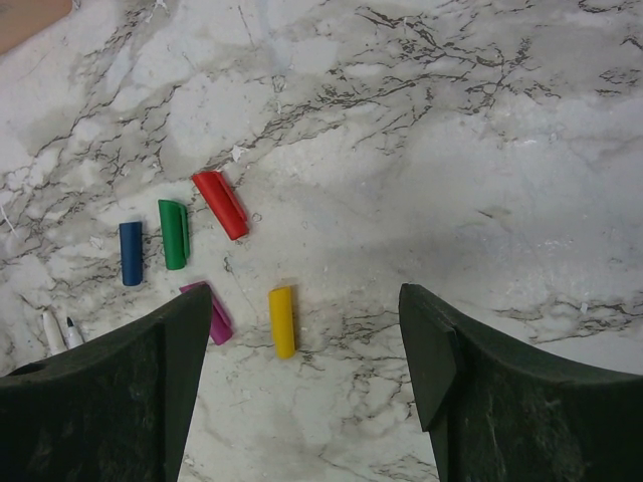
Operator: Is the red cap @ <213, 186> neither left of the centre nor in the exact middle of the photo?
Robot: No
Operator: If you push the blue cap @ <131, 231> sideways from its left side, as seen from the camera, does it move away from the gripper or toward the gripper?
Robot: Toward the gripper
Operator: Would a rule saying the gripper must be to the right of the red cap @ <213, 186>, in the camera's view, be satisfied?
Robot: Yes
